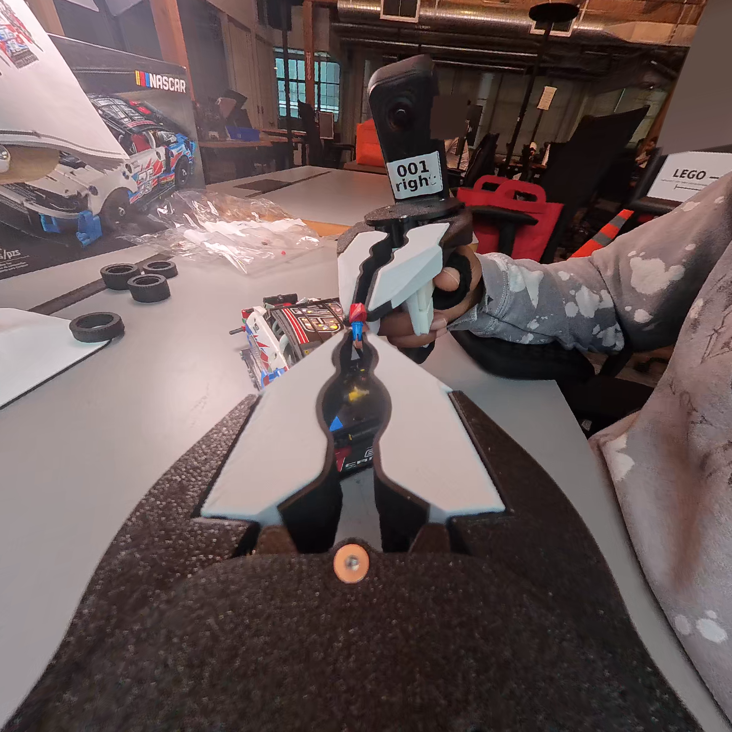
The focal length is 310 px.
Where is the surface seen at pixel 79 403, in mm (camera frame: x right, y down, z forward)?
(-238, 31, 256)

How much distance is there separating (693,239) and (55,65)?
644 mm

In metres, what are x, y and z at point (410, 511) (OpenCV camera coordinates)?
(0.010, 0.034, 0.071)

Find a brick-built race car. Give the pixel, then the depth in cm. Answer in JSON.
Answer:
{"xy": [285, 336], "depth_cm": 25.5}

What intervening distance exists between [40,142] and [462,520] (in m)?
0.415

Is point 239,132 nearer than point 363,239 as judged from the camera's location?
No

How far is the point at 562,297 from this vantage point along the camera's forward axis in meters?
0.330

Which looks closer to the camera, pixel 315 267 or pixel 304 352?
pixel 304 352

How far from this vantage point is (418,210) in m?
0.223

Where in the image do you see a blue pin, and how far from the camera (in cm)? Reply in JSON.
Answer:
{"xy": [358, 333], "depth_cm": 13.8}

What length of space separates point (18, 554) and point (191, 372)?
0.164 meters

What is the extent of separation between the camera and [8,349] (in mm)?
294

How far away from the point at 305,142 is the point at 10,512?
5.170m

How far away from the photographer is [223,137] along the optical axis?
285.6 cm

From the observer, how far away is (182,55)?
9.911 ft

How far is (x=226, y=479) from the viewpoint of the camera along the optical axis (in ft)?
0.229

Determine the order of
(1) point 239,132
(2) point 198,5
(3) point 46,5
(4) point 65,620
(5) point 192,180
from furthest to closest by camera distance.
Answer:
(2) point 198,5 > (1) point 239,132 > (5) point 192,180 > (3) point 46,5 > (4) point 65,620

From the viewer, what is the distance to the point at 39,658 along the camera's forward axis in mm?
138

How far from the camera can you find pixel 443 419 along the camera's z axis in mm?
87
